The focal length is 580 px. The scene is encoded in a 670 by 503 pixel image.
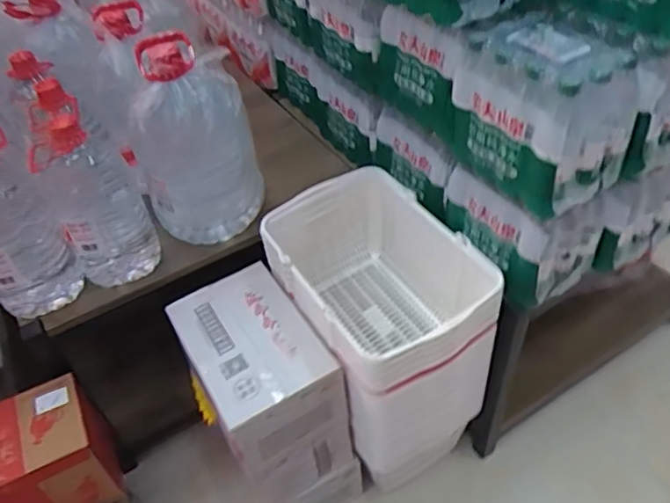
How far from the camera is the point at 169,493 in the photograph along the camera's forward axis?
1403mm

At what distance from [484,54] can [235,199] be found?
1.805 ft

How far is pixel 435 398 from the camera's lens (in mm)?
1122

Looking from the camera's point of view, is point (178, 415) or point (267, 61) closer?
point (178, 415)

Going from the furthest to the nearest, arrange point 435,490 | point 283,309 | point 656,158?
point 435,490, point 283,309, point 656,158

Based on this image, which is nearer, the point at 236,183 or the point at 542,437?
the point at 236,183

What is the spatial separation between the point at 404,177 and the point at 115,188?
583 millimetres

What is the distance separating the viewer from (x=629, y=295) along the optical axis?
1.528 meters

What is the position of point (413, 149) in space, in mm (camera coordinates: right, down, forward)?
(155, -202, 1153)

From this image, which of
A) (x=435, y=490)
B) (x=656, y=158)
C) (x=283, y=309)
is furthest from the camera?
(x=435, y=490)

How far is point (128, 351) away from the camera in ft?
4.148

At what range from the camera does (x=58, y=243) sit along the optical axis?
1.091 m

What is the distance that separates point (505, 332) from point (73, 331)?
85.3 centimetres

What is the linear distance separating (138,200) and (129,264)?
0.427 ft

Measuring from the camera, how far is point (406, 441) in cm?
117.7

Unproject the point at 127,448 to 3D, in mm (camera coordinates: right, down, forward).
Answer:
(-510, 482, 1433)

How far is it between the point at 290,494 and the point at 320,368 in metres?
0.358

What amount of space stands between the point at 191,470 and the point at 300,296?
59.6 cm

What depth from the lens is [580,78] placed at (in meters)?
0.783

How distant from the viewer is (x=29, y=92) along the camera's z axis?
50.01 inches

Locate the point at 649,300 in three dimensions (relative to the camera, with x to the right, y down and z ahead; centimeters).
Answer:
(81.0, 12.6, 150.7)

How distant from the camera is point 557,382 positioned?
4.646 ft

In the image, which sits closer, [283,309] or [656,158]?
[656,158]
